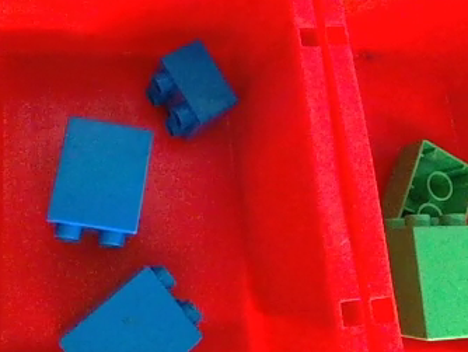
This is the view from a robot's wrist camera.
Which way would a fan aimed from the green lego seen at (432, 183) at the blue brick seen at (142, 330) push the air, right or left as seen by the camera?
Left
To push the blue brick seen at (142, 330) away from the green brick seen at (440, 265), which side of the blue brick seen at (142, 330) does my hand go on, right or left, from the camera's view?
Right
When a scanner sweeps this picture from top to bottom, does it reach the green brick seen at (440, 265) earlier than the green lego seen at (432, 183)?
No
If the image is read out row by row starting from the top, is the green brick seen at (440, 265) reached before the blue brick seen at (142, 330)?
Yes
Gripper's trailing side when heading for the green lego seen at (432, 183), camera view: right or left?
Left
